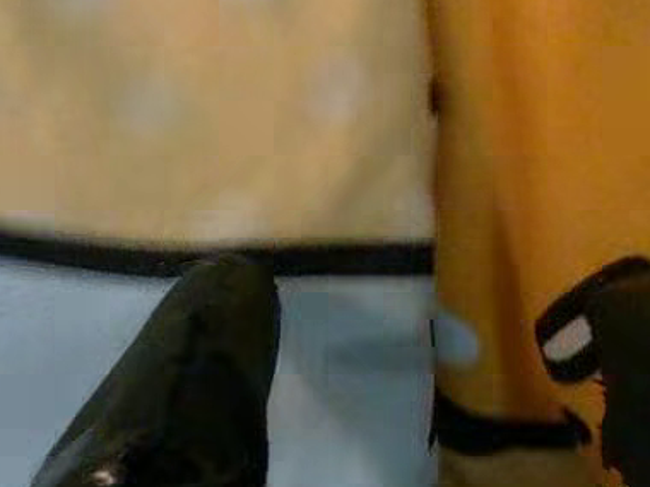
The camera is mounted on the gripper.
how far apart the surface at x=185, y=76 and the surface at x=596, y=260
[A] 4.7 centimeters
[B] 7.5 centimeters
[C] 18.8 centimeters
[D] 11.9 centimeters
B
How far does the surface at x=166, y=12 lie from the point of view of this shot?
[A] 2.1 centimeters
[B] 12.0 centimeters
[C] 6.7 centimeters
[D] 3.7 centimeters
B
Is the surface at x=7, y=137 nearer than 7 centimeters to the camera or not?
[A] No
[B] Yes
A
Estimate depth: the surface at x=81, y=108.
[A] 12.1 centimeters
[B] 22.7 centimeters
A
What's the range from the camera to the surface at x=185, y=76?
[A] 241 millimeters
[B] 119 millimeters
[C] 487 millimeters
B
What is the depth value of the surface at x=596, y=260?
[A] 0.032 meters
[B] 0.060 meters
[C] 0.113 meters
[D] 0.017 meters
C
